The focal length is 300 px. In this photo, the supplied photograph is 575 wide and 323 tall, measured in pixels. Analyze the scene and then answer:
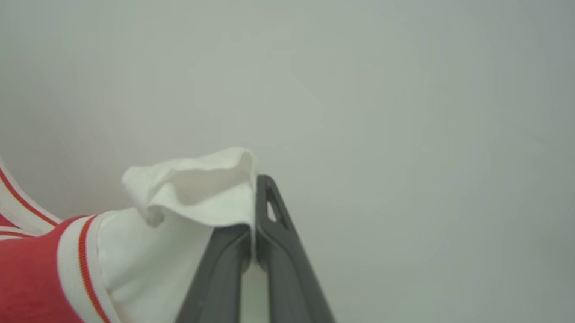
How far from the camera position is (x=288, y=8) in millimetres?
287

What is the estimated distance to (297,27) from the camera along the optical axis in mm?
290

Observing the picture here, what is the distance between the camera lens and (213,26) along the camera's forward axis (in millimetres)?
294

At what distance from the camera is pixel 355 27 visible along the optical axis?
11.28 inches

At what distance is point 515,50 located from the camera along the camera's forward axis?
0.918ft

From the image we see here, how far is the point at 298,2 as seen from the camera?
28.7 cm
